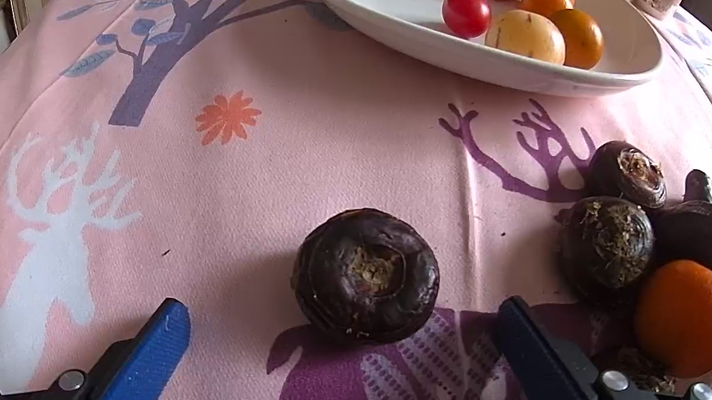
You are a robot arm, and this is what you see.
<question>If an editor dragged the two together until they overlapped, respecting occlusion by depth, which of the red tomato at pixel x=465, y=7 or the dark round fruit at pixel x=364, y=272 would get covered?</question>
<answer>The red tomato</answer>
<question>From the camera's view, can you rule out the dark round fruit at pixel x=364, y=272 being to the right of the pale yellow fruit at pixel x=518, y=32?</question>
<answer>Yes</answer>
<question>If a divider were set up midway between the dark round fruit at pixel x=364, y=272 and the pale yellow fruit at pixel x=518, y=32, which compartment would the pale yellow fruit at pixel x=518, y=32 end up in, from the camera's view: left or right?</question>
<answer>Right</answer>
<question>Would the lens need a shorter focus distance for the dark round fruit at pixel x=364, y=272 than for the red tomato at pixel x=465, y=7?</question>
<answer>Yes</answer>
<question>To centre the red tomato at pixel x=465, y=7 in the frame, would a right or left pan of the camera help?</question>
<answer>Right</answer>
